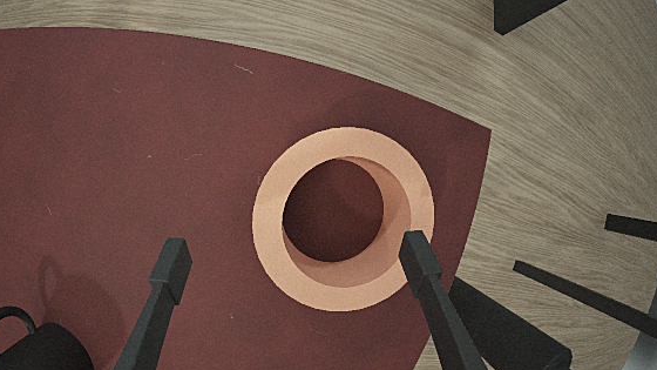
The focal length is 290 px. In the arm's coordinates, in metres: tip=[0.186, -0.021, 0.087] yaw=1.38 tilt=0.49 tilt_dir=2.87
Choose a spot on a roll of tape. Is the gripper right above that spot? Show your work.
Roll of tape: pixel (379, 256)
Spot straight below the gripper: (289, 217)
Offset right in the picture ≈ 0.058 m
Offset up in the picture ≈ -0.025 m
Picture right, in the arm's axes = (cos(yaw), sin(yaw)) = (cos(1.38), sin(1.38)) = (0.190, 0.982)
Picture up, in the arm's axes = (-sin(yaw), cos(yaw)) = (-0.982, 0.190)
Move = offset right × picture right + offset up × picture up = 0.058 × (0.190, 0.982) + (-0.025) × (-0.982, 0.190) = (0.036, 0.052) m
Goal = tip + move = (0.186, -0.021) + (0.036, 0.052) = (0.222, 0.031) m
Distance to move = √(0.036² + 0.052²) = 0.063 m
Lined up (within 0.02 m)? 0.063 ≥ 0.02, so no
